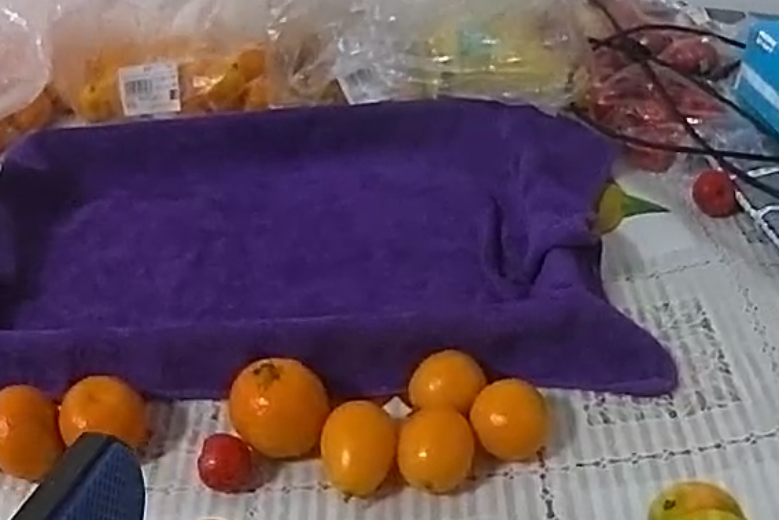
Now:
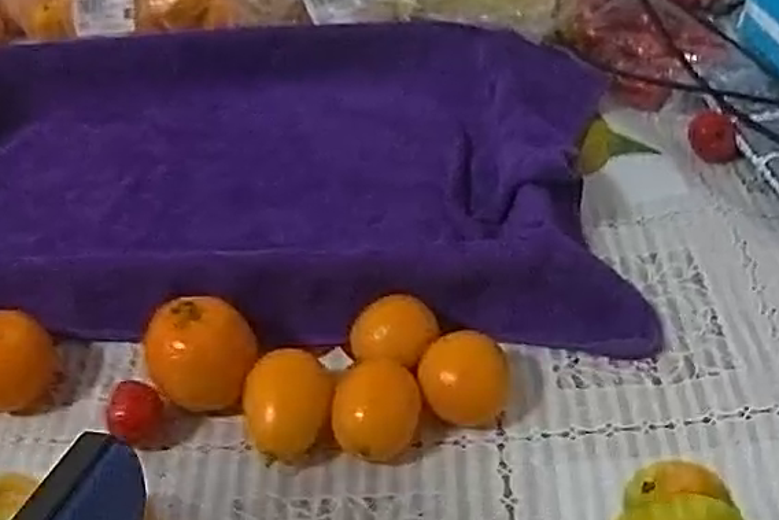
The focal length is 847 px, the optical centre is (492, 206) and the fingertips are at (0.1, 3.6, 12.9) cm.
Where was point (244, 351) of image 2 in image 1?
[318, 405]
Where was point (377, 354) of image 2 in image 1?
[434, 403]
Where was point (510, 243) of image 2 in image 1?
[543, 303]
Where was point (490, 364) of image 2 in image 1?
[530, 407]
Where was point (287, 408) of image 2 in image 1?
[359, 451]
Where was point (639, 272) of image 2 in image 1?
[654, 320]
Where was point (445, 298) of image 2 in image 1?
[488, 352]
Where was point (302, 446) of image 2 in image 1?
[374, 483]
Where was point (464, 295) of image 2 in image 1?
[503, 349]
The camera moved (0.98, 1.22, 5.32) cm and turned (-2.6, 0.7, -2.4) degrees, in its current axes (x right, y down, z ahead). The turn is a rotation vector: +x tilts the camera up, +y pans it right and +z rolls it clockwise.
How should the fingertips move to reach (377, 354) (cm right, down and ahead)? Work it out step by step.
Match in image 1: (434, 403)
Lens distortion: small
With the camera's turn undone = (434, 403) rotated by (2.6, -0.7, 2.4) degrees = (417, 360)
Parallax in x = 417 - 377 = 40 px
Pixels from centre = 417 - 492 = -75 px
Depth = (focal length * move right - pixels from centre * move ahead) / parallax = (847 * 0.98 - (-75) * 5.32) / 40 = (830.06 - (-399)) / 40 = 1229.06 / 40 = 30.7 cm
Right of the camera ≈ -4.3 cm
Down from the camera ≈ 5.5 cm
Offset = (right, down, depth) - fingertips = (-4.3, 5.5, 30.7) - (0.1, 3.6, 12.9) = (-4.4, 1.9, 17.8) cm
Between the fingers? no
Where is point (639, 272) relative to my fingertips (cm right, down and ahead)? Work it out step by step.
Match in image 1: (654, 320)
Lens distortion: too large to triangulate
Estimated depth ≈ 37.7 cm
Right of the camera = (x - centre x) * depth / focal length = (639 - 492) * 37.7 / 847 = 6.5 cm
Down from the camera = (y - centre y) * depth / focal length = (272 - 206) * 37.7 / 847 = 2.9 cm
Offset = (right, down, depth) - fingertips = (6.5, 2.9, 37.7) - (0.1, 3.6, 12.9) = (6.4, -0.7, 24.8) cm
Between the fingers? no
